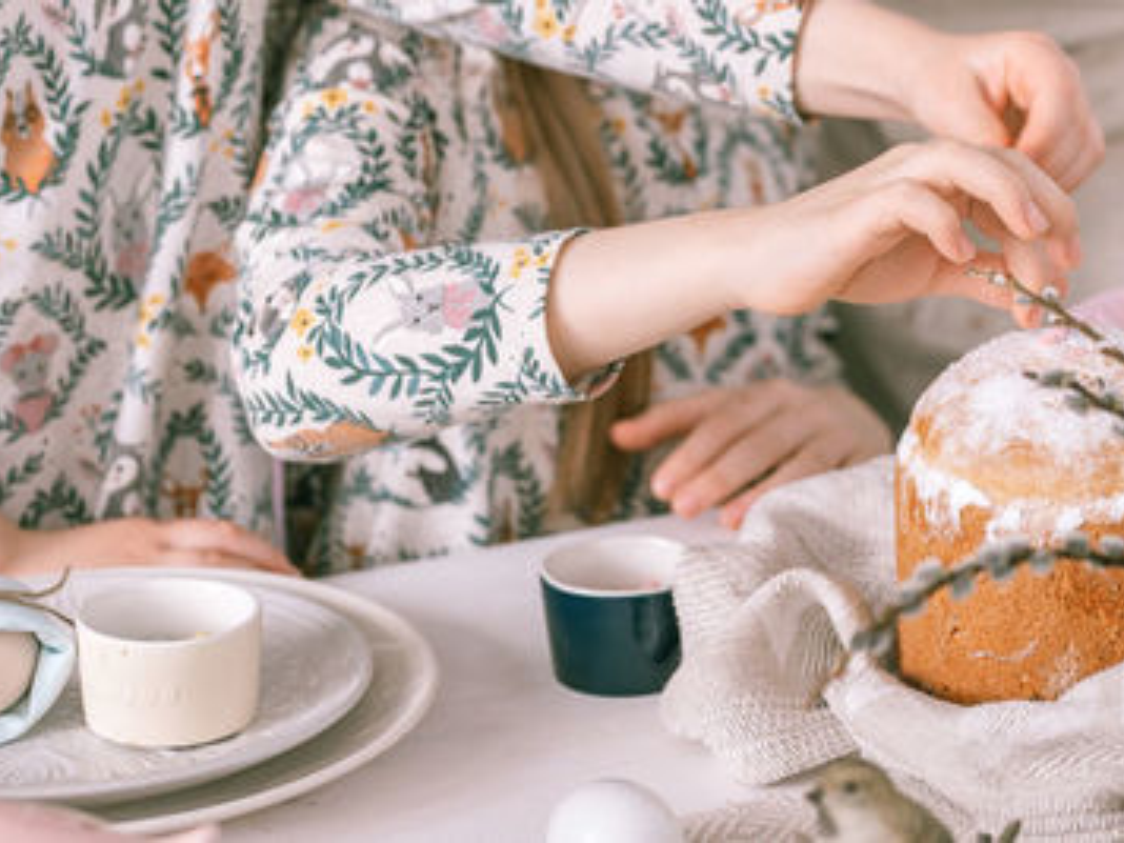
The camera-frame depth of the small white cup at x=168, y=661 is 1.2 metres.
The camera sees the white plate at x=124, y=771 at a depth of 1.2 metres.
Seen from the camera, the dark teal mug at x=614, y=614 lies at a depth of 1.3 metres.
